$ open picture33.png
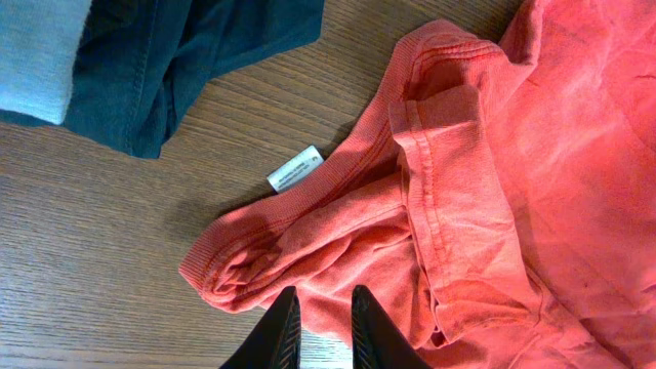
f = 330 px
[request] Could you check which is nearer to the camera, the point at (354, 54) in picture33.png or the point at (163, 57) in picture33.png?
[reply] point at (163, 57) in picture33.png
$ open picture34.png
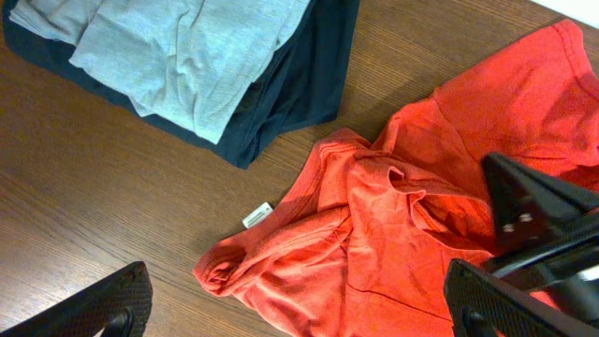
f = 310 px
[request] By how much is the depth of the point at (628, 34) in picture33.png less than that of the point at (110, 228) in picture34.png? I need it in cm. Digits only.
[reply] 9.6
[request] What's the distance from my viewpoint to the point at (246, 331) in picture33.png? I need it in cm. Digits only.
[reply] 21.8
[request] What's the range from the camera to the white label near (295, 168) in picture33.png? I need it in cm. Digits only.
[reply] 19.6
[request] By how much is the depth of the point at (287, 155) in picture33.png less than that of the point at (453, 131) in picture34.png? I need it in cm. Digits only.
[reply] 10.8
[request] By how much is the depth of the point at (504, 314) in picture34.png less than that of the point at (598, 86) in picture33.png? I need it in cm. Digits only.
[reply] 16.5
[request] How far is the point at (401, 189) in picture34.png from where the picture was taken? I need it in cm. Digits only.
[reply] 27.4
